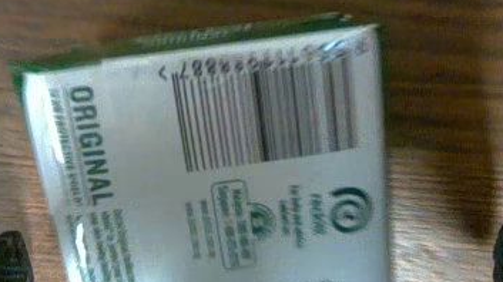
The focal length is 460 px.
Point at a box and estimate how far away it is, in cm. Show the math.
Location: (207, 127)
Endpoints: (45, 196), (384, 178)
Size in the image = √((384 - 45)² + (196 - 178)²) = 339 px
Real size ≈ 5.1 cm
Distance from the camera = focal length · real size / size in the image = 460 · 5.1 / 339 = 6.9 cm
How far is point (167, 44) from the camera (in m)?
0.072
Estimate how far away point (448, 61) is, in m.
0.093
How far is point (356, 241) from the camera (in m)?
0.072
